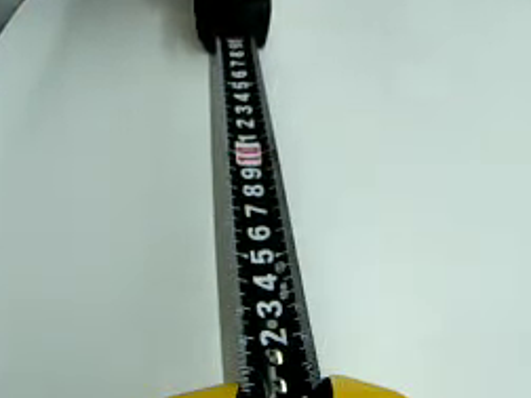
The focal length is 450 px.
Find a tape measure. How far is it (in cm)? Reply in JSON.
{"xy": [270, 356], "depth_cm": 12.4}
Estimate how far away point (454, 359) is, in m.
0.137
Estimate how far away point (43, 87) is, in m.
0.240
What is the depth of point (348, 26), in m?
0.290
